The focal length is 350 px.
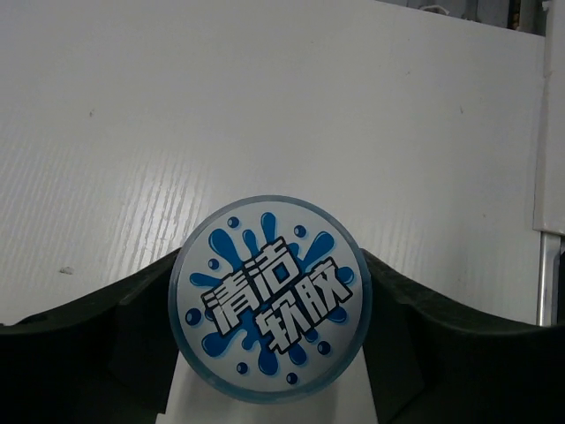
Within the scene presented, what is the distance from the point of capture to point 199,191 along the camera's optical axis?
0.177 m

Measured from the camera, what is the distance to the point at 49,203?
17.1 cm

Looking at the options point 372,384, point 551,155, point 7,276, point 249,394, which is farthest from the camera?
point 551,155

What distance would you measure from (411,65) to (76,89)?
187 millimetres

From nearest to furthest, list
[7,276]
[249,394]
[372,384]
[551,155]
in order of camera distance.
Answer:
[249,394], [372,384], [7,276], [551,155]

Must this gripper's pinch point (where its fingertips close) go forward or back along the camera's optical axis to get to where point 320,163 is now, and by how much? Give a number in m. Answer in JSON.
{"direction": "forward", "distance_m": 0.034}

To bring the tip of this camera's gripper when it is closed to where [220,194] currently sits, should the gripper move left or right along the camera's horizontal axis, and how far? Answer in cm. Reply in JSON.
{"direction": "left", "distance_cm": 2.7}

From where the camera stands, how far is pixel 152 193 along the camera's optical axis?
17.5 cm

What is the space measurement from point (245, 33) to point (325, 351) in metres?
0.177

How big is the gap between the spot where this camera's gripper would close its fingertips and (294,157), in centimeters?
6.0

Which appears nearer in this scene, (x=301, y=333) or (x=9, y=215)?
(x=301, y=333)

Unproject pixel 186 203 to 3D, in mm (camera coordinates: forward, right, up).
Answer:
(175, -50, 7)

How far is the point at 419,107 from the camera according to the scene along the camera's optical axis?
0.194 meters

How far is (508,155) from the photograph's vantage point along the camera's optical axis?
192 millimetres

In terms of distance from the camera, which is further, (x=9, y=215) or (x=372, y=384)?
(x=9, y=215)

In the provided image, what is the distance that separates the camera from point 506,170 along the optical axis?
0.623ft

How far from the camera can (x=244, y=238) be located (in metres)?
0.102

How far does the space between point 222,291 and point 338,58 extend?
156mm

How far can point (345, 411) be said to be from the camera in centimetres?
16.2

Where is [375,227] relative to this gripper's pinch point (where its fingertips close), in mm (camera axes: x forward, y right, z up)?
(30, 53, 11)

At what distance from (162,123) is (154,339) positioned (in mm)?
119

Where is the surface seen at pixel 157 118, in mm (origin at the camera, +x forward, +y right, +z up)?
(183, -68, 52)

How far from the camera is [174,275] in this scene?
0.099 meters

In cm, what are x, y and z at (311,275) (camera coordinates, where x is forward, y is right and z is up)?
(10.1, 0.8, -1.7)

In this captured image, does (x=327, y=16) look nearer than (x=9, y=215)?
No

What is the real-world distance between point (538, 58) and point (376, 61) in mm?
100

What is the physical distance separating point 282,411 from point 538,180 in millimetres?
181
